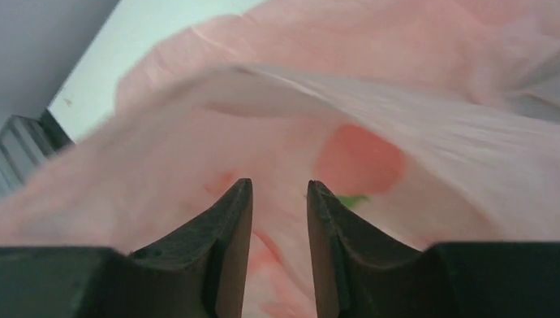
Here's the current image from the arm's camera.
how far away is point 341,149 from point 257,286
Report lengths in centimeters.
It's about 11.9 centimeters.
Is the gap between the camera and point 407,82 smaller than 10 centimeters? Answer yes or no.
No.
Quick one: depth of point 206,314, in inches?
I'd estimate 2.8 inches.
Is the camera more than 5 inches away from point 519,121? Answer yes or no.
Yes.
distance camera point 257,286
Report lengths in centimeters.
Approximately 26.1 centimeters.
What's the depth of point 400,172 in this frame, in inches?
Point 400,172 sits about 9.7 inches away.
